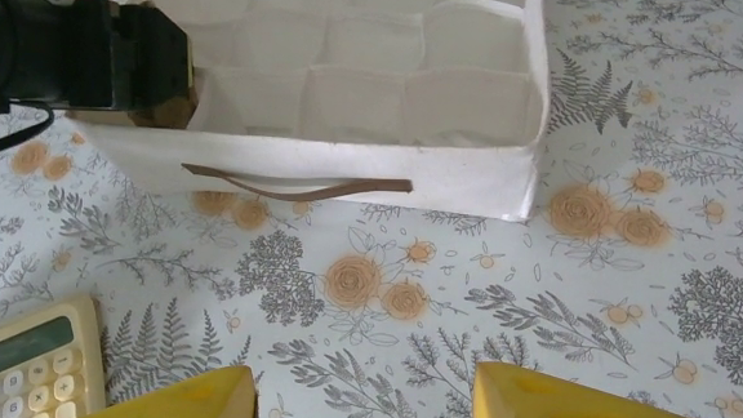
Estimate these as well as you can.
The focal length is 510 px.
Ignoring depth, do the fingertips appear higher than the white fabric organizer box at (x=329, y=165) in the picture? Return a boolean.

False

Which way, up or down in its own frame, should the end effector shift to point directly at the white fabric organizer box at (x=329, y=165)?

Down

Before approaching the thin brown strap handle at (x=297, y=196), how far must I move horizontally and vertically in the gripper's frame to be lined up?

4.3 cm to the left, 8.2 cm down

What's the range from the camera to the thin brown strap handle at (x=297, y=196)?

36.3 cm

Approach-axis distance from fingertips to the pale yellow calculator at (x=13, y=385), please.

19.4 cm

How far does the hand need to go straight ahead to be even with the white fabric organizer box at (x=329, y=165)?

23.1 cm

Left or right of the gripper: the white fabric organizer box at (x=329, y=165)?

Left

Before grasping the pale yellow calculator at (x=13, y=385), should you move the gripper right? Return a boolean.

False

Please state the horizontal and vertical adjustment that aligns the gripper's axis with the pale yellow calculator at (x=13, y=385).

24.3 cm to the left, 19.6 cm down

